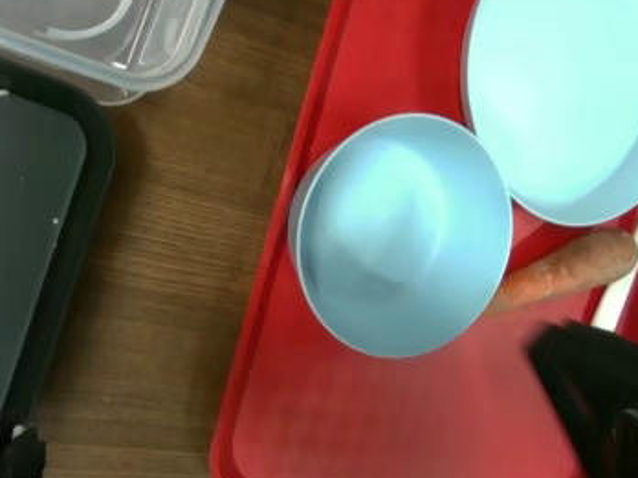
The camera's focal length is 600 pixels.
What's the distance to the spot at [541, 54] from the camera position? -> 350 mm
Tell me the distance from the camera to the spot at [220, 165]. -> 293 mm
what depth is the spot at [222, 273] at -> 302 mm
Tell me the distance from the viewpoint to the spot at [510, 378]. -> 386 mm
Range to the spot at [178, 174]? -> 286 mm
